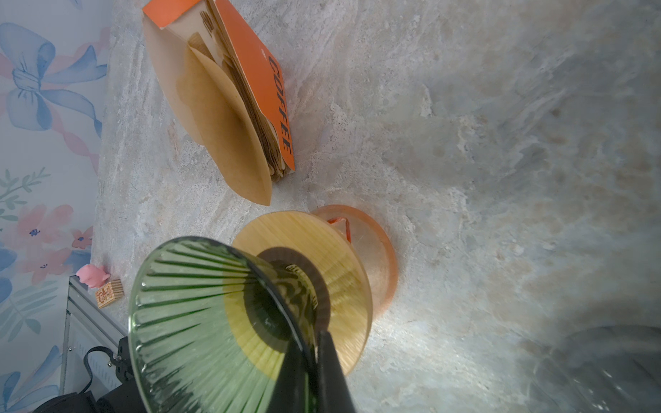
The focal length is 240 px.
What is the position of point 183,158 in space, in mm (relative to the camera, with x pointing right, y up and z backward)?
(-203, 61, -316)

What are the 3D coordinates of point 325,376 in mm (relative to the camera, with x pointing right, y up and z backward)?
(-2, -45, -69)

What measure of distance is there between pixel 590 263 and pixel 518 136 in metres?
0.09

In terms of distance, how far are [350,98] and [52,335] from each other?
72.0 centimetres

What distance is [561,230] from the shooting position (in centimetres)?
17.8

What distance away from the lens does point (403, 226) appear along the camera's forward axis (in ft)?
0.70

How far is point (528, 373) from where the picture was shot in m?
0.19

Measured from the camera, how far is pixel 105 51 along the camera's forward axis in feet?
1.40

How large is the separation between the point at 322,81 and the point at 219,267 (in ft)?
0.63

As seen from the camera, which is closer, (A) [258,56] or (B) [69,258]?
(A) [258,56]

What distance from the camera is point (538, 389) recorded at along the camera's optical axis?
0.600ft

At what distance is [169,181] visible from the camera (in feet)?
1.07

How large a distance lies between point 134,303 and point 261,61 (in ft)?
0.62

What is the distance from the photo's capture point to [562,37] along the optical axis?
0.18 meters

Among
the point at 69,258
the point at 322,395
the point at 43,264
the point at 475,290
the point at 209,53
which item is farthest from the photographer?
the point at 69,258

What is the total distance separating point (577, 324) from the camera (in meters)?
0.18

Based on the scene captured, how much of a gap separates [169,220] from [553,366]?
42.1 centimetres

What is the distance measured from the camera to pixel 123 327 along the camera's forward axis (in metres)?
0.38

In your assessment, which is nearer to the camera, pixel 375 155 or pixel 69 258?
pixel 375 155

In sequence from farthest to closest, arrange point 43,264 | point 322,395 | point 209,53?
point 43,264 > point 209,53 > point 322,395

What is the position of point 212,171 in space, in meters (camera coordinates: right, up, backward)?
(-0.152, 0.042, -0.296)

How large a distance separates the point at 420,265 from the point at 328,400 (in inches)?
6.56
